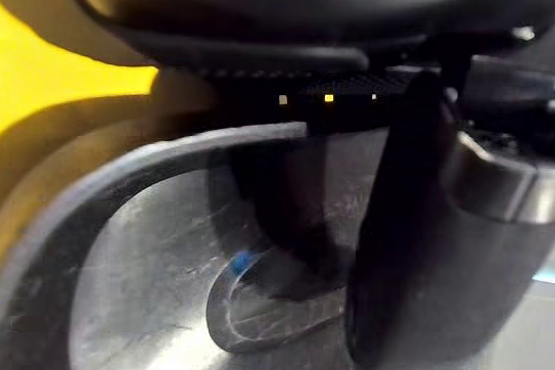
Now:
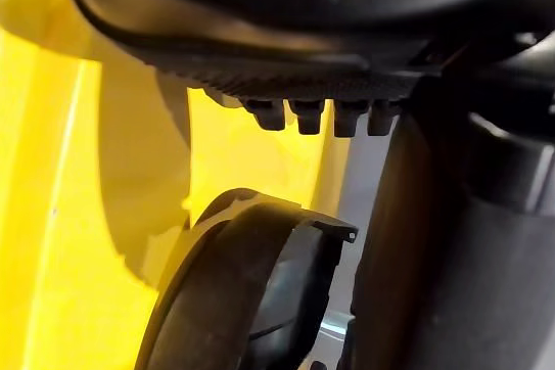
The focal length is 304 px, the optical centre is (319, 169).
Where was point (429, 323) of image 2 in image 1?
on the gripper
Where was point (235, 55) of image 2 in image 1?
on the gripper
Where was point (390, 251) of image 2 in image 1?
on the gripper
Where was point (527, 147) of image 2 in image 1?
on the gripper
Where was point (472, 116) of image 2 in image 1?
on the gripper
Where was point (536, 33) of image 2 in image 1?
on the gripper
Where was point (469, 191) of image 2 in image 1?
on the gripper
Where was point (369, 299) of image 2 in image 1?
on the gripper
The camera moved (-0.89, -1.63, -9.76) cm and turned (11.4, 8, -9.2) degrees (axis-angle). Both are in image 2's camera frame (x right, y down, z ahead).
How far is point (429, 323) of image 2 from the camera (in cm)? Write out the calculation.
Match in image 1: it moves with the camera, so can't triangulate
Depth by eye ≈ 5.9 cm
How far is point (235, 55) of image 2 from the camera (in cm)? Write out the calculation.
Match in image 1: it moves with the camera, so can't triangulate
Depth by eye ≈ 5.5 cm
